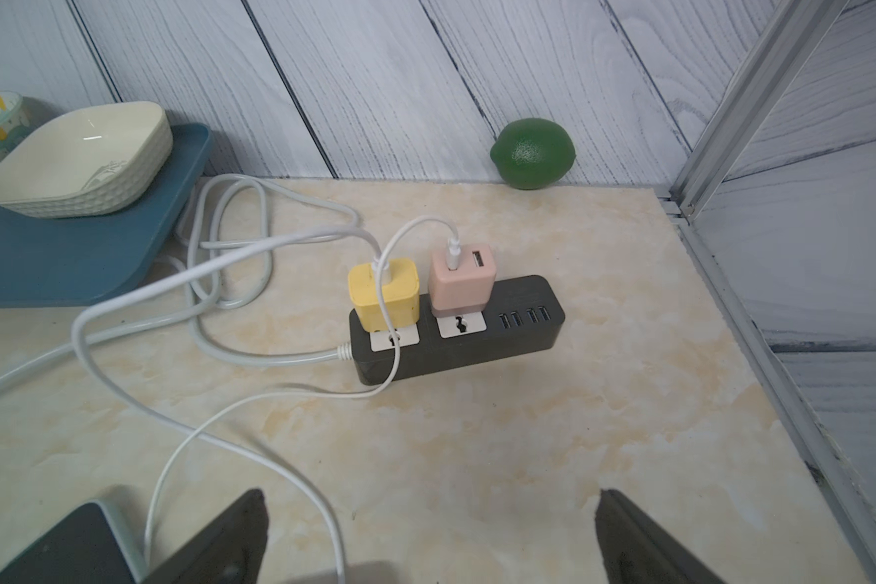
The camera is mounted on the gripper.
Does the direction the gripper faces take it within 30 mm of the black power strip?
Answer:
no
How far away from the viewer does the phone near (87,550) sit in mm? Just the number.
Answer:
181
How far to go forward till I'm level with the black power strip in mm? Just the number.
Answer:
150
Figure out whether the phone near (87,550) lies left or right of the hand.
Answer:
left
